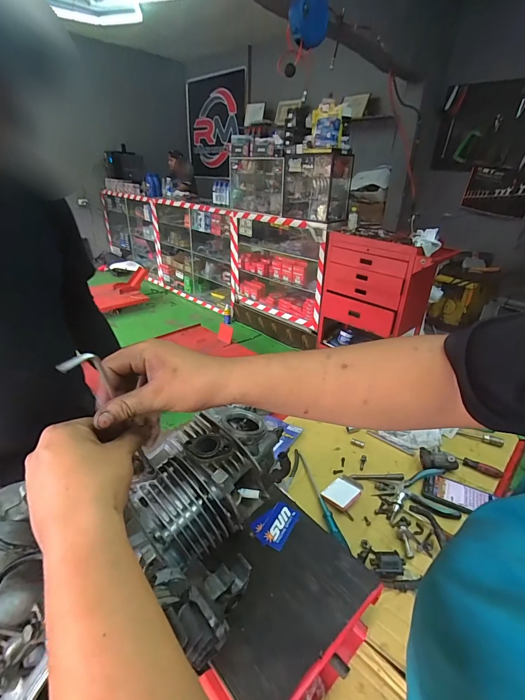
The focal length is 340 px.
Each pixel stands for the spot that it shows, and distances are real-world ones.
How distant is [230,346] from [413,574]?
6.893 ft

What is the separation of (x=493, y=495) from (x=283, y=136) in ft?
7.99

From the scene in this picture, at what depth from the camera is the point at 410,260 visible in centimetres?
200.5

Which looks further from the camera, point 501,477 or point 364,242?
point 364,242

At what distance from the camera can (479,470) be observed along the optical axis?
2.850 feet

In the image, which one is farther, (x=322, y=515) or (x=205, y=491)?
(x=322, y=515)

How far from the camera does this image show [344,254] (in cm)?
228.5

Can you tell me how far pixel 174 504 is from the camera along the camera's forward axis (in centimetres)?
37.8

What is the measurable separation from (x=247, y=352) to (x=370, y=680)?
7.114 ft

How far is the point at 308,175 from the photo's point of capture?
2.41m

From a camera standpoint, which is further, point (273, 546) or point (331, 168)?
point (331, 168)

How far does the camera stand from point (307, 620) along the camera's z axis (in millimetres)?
435

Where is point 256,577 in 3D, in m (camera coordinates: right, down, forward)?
(-0.008, 0.324, 0.486)

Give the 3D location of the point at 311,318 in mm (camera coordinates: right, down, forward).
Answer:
(394, -255, 2770)

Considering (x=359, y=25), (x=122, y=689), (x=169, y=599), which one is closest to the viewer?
(x=122, y=689)

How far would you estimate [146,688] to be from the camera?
0.523 ft

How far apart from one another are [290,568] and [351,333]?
92.06 inches

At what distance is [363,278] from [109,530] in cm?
226.4

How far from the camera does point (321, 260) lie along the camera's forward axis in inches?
94.24

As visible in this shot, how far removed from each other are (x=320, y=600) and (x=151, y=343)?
1.334 ft

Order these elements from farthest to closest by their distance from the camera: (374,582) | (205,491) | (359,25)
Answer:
(359,25), (374,582), (205,491)

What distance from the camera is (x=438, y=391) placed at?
340mm

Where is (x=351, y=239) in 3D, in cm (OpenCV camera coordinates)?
(58.3, -71.9, 223.1)
